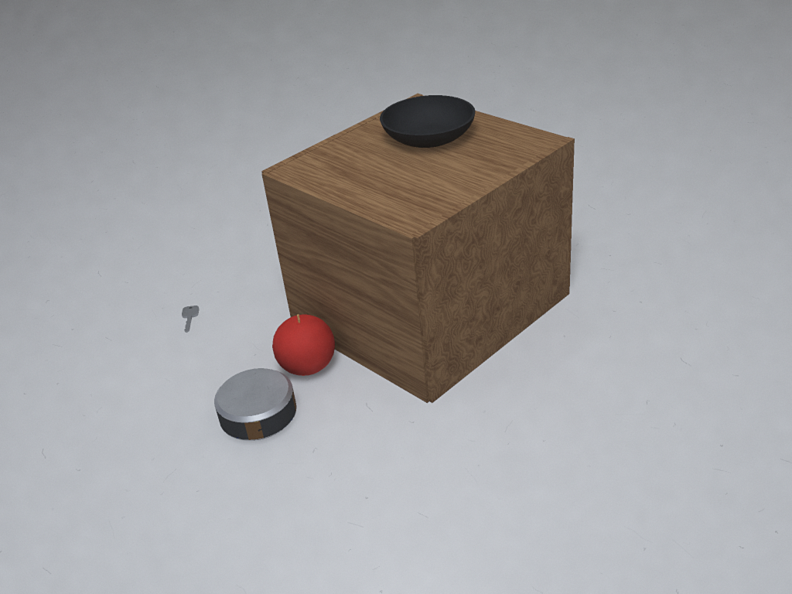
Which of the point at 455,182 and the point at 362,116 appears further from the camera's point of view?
the point at 362,116

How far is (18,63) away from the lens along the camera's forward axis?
1996 millimetres

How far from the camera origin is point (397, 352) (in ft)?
3.069

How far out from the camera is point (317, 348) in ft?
3.153

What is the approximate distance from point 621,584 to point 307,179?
51.2 centimetres

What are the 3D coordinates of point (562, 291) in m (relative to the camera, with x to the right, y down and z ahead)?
(0.205, -0.006, 1.065)

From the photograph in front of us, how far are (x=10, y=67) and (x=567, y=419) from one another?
1647mm

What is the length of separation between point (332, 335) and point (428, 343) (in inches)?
5.59

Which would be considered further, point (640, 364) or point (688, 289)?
point (688, 289)

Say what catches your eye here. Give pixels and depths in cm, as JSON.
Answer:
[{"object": "can", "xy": [255, 404], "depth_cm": 91.3}, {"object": "bowl", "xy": [428, 120], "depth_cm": 101.7}]

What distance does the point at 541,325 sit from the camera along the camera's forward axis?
103.4cm

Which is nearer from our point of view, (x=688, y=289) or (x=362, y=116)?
(x=688, y=289)

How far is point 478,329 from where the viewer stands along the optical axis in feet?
3.132

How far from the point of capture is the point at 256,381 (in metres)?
0.943

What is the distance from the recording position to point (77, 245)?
1.290 meters

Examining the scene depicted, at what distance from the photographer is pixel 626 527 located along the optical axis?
2.572ft

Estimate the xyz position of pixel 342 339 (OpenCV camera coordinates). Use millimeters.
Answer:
(-63, 49, 1008)

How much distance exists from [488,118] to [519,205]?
0.150m
